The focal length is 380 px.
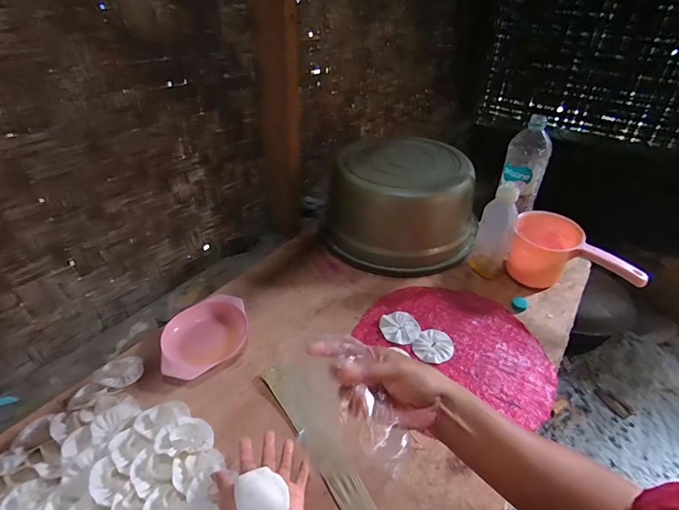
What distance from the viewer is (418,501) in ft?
1.65

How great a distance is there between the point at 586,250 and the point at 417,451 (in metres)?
0.51

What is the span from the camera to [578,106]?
1678mm

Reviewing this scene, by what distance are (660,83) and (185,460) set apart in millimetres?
1984

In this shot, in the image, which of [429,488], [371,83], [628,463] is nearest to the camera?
[429,488]

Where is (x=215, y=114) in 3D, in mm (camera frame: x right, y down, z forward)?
(-274, -311, 861)

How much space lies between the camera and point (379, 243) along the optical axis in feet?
3.25

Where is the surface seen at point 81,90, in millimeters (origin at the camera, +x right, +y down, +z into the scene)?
(-424, -272, 648)

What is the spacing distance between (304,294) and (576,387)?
1.52 m

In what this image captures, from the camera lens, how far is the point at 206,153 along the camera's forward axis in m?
0.89

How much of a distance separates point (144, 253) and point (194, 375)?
0.36 metres

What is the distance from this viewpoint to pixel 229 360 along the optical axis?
68.9 cm

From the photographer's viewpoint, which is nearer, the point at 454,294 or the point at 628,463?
the point at 454,294

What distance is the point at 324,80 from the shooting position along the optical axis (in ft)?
3.49

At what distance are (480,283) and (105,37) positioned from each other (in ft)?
2.79

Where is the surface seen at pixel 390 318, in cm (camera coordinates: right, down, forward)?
(10.2, 12.5, 74.9)

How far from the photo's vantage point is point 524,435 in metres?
0.37

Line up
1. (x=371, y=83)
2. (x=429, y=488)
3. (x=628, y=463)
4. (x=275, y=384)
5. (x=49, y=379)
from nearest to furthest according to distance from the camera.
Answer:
1. (x=429, y=488)
2. (x=275, y=384)
3. (x=49, y=379)
4. (x=371, y=83)
5. (x=628, y=463)

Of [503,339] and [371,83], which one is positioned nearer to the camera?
[503,339]

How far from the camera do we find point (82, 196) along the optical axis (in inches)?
28.73

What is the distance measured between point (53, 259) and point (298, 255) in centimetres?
48.9

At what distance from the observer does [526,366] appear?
2.195 feet

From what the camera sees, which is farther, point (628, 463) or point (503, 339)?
point (628, 463)
